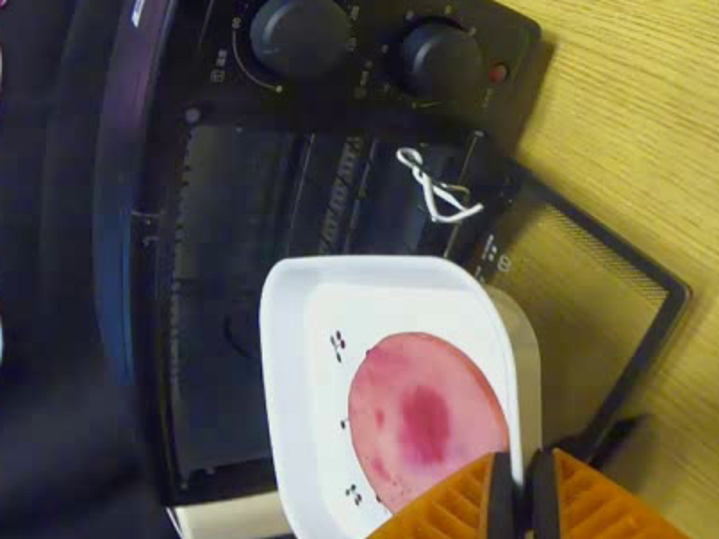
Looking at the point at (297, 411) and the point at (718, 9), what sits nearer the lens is the point at (718, 9).
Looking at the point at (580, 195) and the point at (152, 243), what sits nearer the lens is the point at (152, 243).
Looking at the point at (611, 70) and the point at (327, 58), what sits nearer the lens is the point at (327, 58).
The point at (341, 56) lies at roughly 20 cm from the camera.
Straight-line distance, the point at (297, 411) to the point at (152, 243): 11 cm.
